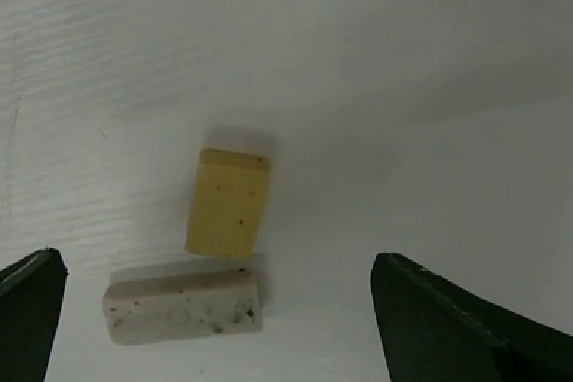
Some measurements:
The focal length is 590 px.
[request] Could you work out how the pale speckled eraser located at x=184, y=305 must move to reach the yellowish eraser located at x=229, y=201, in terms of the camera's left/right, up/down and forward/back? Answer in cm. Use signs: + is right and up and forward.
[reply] (+1.5, +3.6, -1.7)
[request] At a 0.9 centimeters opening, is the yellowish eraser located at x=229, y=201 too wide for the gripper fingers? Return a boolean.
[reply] True
